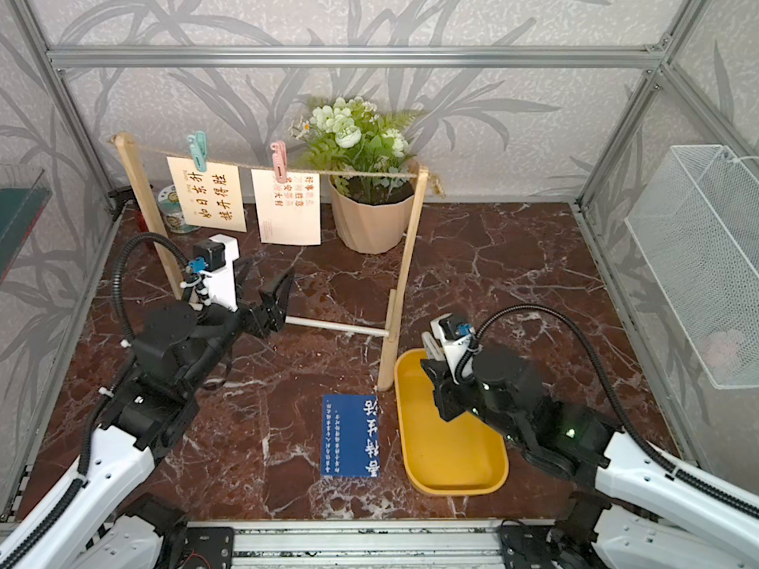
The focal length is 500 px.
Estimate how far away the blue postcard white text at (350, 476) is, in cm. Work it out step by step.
Real span ~ 9.9 cm
Edge pixels: (321, 475), (380, 476)
Apparent span = sqrt((380 - 321)**2 + (476 - 475)**2) = 59 px
Distance = focal length * real span / apparent span = 500 * 9.9 / 59 = 83.9 cm
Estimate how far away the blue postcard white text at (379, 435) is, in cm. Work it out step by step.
Real span ~ 13.6 cm
Edge pixels: (378, 394), (380, 476)
Apparent span = sqrt((380 - 378)**2 + (476 - 394)**2) = 82 px
Distance = focal length * real span / apparent span = 500 * 13.6 / 82 = 82.9 cm
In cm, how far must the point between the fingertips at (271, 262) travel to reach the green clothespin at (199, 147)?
18.6
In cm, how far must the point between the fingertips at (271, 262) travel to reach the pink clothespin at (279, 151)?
16.3
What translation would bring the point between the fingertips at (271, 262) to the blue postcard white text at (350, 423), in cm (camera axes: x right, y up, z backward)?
12.0, -29.1, -17.5
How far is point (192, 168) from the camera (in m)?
0.693
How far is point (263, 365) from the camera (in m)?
0.953
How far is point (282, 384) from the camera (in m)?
0.930
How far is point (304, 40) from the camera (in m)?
0.961
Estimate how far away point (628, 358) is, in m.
0.964
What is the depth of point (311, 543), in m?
0.767
